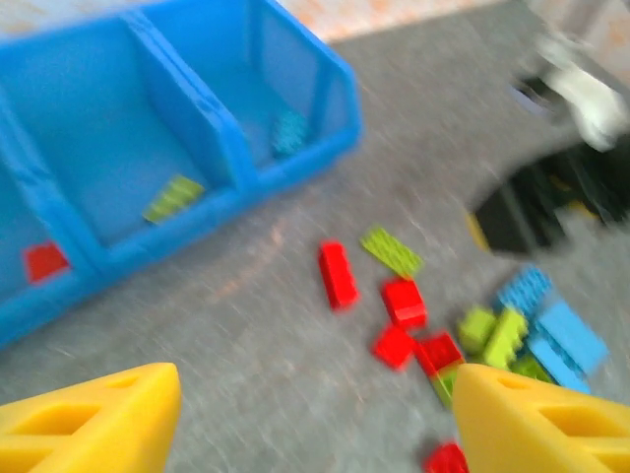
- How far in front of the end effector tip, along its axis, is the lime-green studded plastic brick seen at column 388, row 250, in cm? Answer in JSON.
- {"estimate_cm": 30.2}
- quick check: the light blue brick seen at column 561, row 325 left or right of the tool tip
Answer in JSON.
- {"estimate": "right"}
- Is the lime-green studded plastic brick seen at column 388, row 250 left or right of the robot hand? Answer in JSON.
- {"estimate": "right"}
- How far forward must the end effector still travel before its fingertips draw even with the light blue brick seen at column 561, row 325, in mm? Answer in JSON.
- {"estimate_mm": 234}
